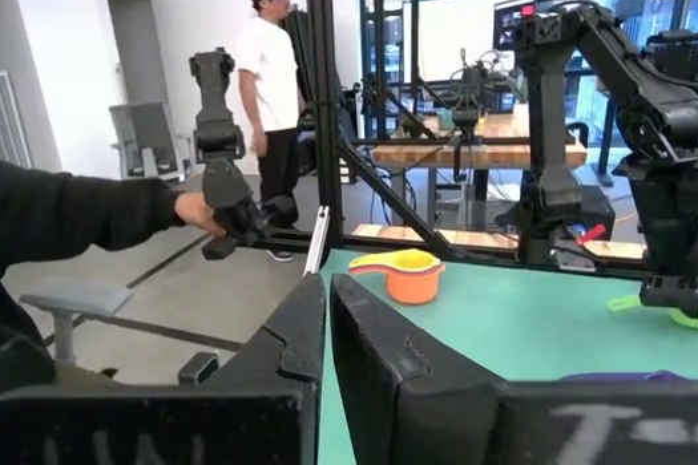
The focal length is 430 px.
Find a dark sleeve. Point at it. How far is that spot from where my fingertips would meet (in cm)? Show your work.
Where the fingertips would meet: at (337, 296), depth: about 10.9 cm
Dark sleeve: at (32, 214), depth: about 55.6 cm
Ahead = object depth - fingertip depth = 55.6 - 10.9 = 44.7 cm
Right of the fingertips: about -35.1 cm
Down from the fingertips: about -2.9 cm
Total distance = sqrt(ahead^2 + right^2 + down^2) = sqrt(44.7^2 + (-35.1)^2 + (-2.9)^2) = 56.9 cm
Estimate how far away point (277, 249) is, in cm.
92.7
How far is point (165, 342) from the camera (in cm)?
216.1
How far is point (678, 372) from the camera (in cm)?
48.2
